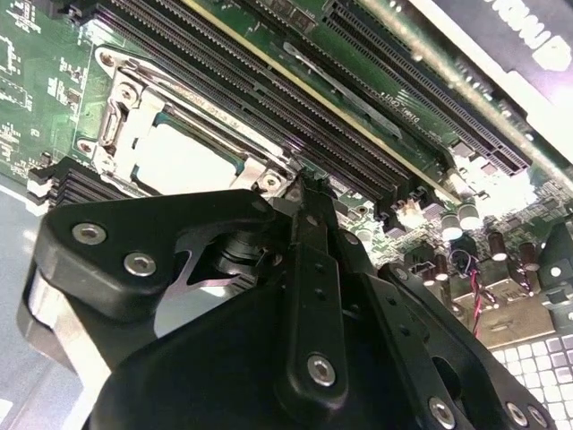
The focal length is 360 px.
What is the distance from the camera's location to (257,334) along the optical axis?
72 mm

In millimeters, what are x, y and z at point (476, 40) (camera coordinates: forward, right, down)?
(47, 26, -23)

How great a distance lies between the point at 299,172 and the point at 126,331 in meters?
0.10

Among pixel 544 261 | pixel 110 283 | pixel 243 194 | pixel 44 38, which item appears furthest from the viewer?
pixel 544 261

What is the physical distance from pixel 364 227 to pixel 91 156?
0.14 metres

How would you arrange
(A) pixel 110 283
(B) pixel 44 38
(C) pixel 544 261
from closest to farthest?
(A) pixel 110 283 → (B) pixel 44 38 → (C) pixel 544 261

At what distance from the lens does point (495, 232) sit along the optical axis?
16.2cm

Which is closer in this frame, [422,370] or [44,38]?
[422,370]

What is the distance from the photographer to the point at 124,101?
144 mm

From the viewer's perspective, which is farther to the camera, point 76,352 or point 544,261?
point 544,261

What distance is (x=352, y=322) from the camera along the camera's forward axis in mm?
89

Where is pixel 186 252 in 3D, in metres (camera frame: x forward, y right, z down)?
(0.095, -0.026, 0.010)

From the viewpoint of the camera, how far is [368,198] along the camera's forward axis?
0.16 meters

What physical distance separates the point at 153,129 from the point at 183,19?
49mm

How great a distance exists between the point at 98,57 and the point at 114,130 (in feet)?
0.10

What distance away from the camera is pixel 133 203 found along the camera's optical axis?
85mm

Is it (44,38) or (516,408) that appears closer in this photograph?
(516,408)

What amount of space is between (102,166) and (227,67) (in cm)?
9.0

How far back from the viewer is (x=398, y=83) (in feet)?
0.37

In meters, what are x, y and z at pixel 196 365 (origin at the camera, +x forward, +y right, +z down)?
(0.060, -0.015, 0.026)

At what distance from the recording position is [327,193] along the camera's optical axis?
0.15 metres

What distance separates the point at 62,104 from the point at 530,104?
17.8cm

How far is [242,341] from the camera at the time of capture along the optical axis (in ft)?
0.23
